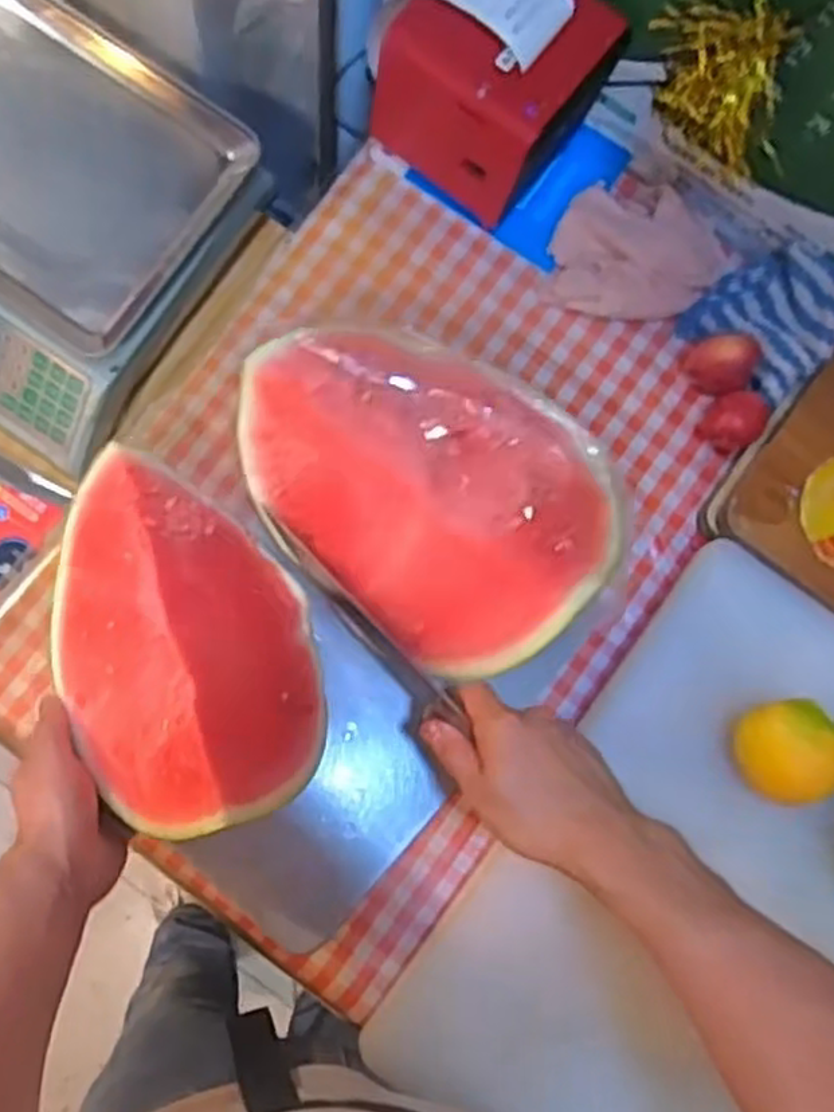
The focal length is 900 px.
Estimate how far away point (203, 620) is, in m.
0.503
